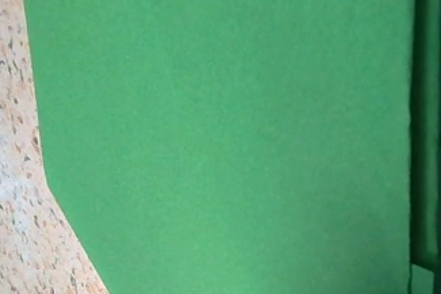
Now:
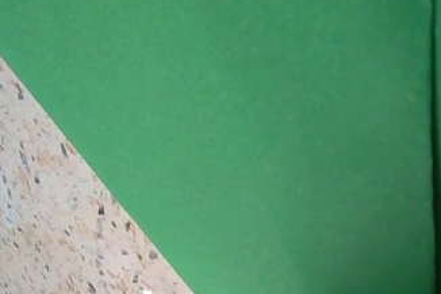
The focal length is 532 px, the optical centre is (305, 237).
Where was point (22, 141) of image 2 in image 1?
[74, 268]
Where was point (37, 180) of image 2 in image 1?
out of view
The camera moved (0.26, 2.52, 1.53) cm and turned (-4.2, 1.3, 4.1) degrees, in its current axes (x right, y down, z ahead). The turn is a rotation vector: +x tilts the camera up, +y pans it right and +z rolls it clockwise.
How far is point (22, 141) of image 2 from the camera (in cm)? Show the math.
Match in image 1: (74, 268)
Lens distortion: small
Corrected for the turn = (74, 268) rotated by (4.2, -1.3, -4.1) degrees = (62, 246)
Parallax in y = 246 - 141 = 105 px
Pixels from centre = 246 - 237 = 9 px
Depth = (focal length × move down - pixels from centre × move ahead) / parallax = (532 × 2.52 - 9 × 1.53) / 105 = (1340.64 - 13.77) / 105 = 1326.87 / 105 = 12.6 cm
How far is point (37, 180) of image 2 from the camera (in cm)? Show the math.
Match in image 1: out of view, so can't triangulate
Depth by eye ≈ 12.7 cm
